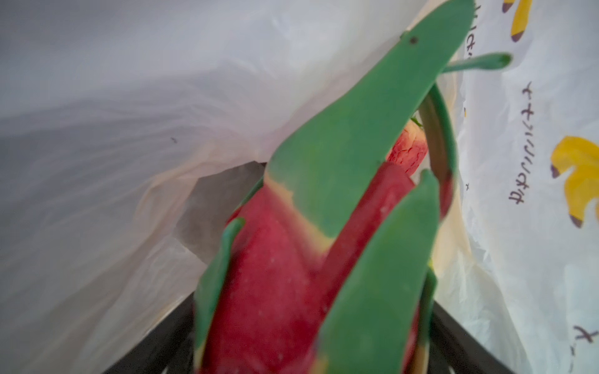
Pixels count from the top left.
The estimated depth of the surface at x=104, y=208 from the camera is 12 cm.
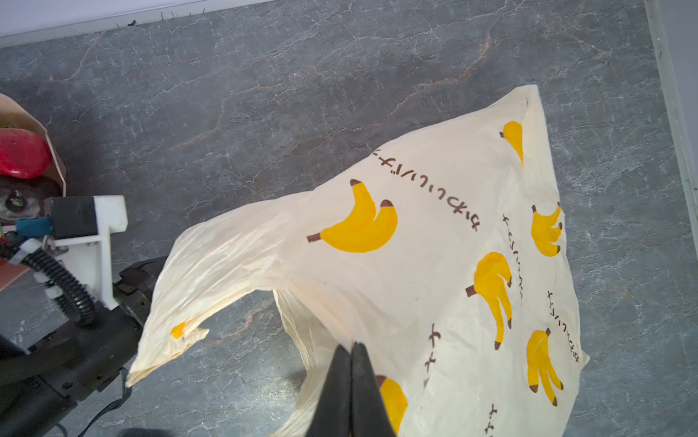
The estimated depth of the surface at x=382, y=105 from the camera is 37 cm.
